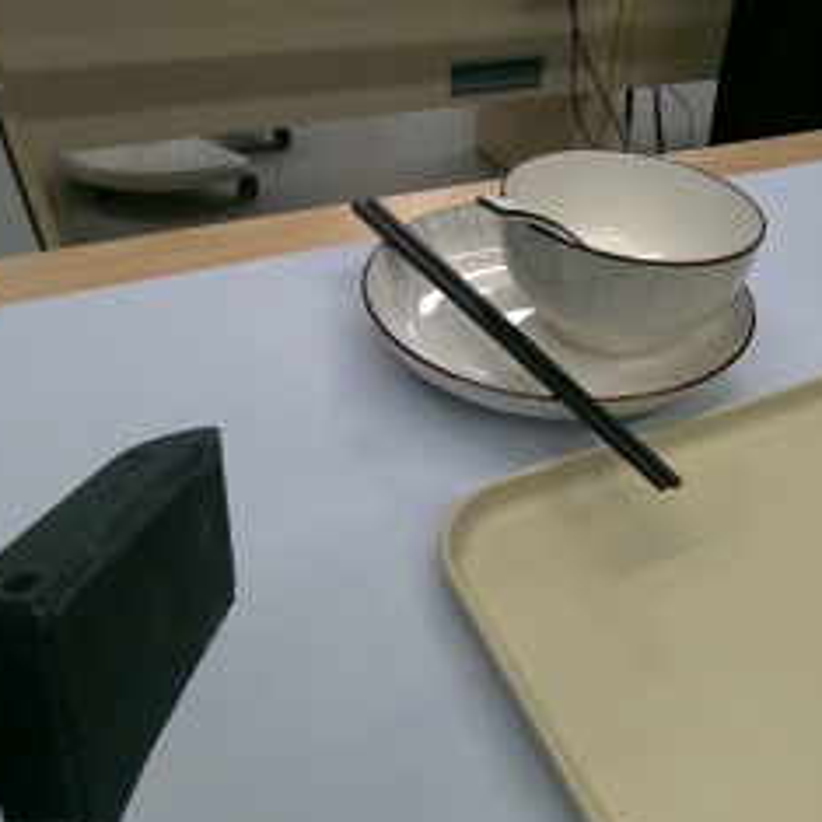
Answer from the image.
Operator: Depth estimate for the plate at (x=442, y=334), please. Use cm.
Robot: About 35.8 centimetres.
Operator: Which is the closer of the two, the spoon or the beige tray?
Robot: The beige tray.
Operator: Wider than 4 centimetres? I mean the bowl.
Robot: Yes.
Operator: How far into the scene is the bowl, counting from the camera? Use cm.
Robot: About 29.6 centimetres.
